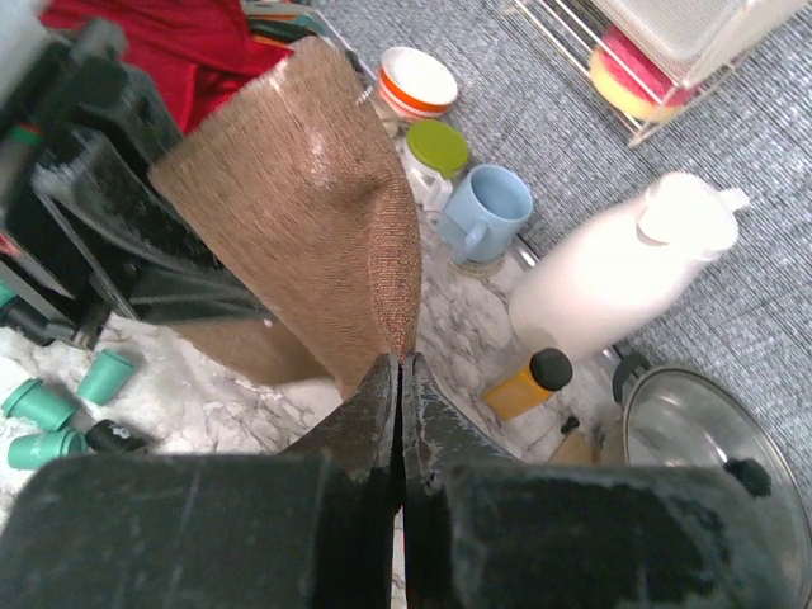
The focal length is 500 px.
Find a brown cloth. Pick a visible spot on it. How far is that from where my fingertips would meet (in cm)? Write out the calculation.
Where the fingertips would meet: at (389, 367), depth ≈ 14.9 cm
Brown cloth: at (288, 183), depth ≈ 15.6 cm
Ahead = object depth − fingertip depth = 15.6 − 14.9 = 0.7 cm
Right of the fingertips ≈ -3.2 cm
Down from the fingertips ≈ -5.7 cm
Total distance = √(ahead² + right² + down²) = √(0.7² + (-3.2)² + (-5.7)²) = 6.6 cm
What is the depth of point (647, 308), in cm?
51.4
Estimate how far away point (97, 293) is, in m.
0.199
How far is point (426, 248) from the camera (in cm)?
64.6
